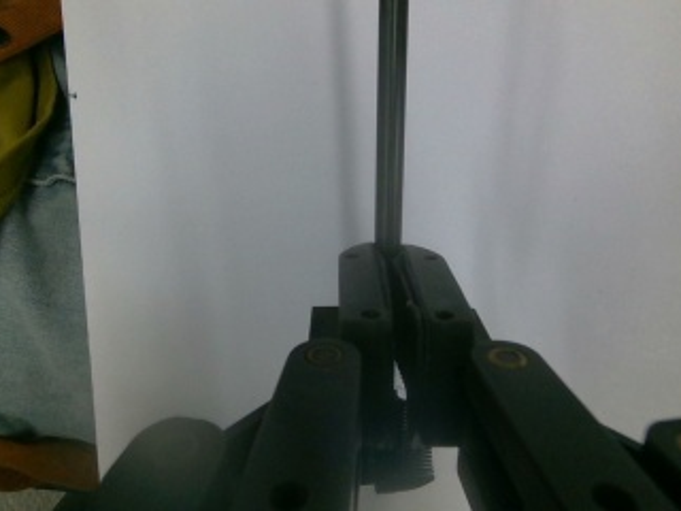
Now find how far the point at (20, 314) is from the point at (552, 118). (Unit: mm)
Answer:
Looks like 259 mm.
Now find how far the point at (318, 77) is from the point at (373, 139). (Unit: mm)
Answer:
Looks like 29 mm.
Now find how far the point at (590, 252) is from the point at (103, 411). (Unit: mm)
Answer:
Looks like 189 mm.
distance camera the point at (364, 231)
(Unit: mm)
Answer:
Roughly 163 mm from the viewpoint.
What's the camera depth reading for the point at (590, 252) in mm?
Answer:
Estimated at 154 mm.
